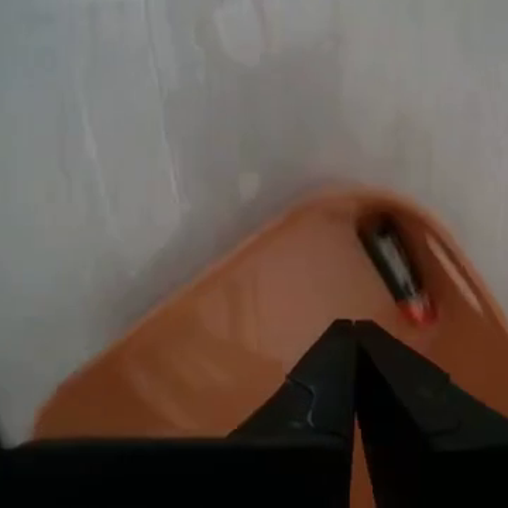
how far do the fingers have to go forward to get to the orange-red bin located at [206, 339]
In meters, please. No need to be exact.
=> approximately 0.08 meters
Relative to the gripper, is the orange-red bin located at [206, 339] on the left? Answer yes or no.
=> yes
